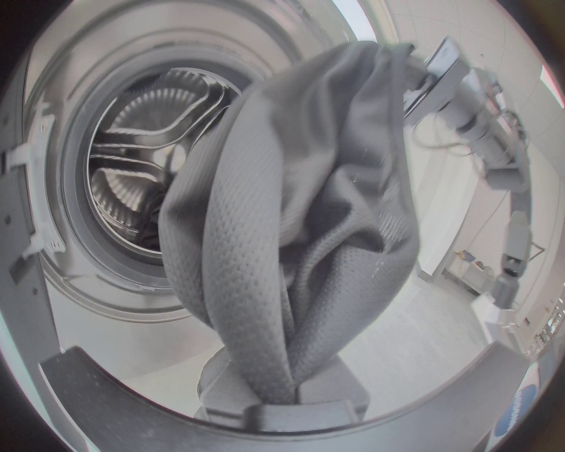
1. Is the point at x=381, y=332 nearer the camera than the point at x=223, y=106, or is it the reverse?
The point at x=223, y=106.
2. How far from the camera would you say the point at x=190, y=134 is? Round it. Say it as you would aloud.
Thirteen inches.
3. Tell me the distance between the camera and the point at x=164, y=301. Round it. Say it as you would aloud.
Seven inches.
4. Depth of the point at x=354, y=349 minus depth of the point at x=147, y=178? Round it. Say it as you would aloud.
Six inches.
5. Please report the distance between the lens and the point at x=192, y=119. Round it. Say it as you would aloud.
Thirteen inches.
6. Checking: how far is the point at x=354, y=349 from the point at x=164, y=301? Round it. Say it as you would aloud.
Twenty-six inches.
